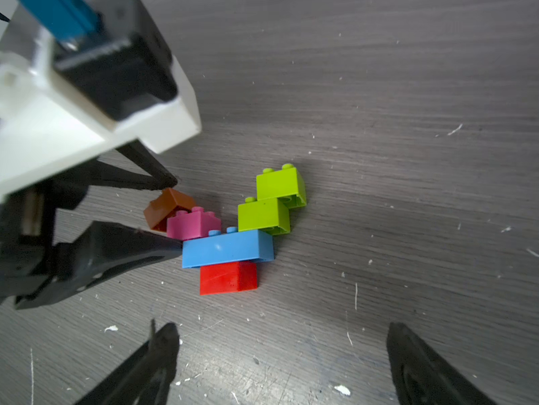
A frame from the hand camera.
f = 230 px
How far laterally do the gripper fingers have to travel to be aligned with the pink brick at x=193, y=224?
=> left 0.079 m
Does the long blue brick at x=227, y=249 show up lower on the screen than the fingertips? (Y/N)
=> N
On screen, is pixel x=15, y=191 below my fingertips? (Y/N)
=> N
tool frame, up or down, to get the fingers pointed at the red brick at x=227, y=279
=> down
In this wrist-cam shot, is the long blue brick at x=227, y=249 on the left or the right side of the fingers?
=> left
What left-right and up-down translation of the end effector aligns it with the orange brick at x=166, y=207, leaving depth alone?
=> left 0.104 m, up 0.003 m
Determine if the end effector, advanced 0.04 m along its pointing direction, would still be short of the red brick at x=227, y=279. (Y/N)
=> Y
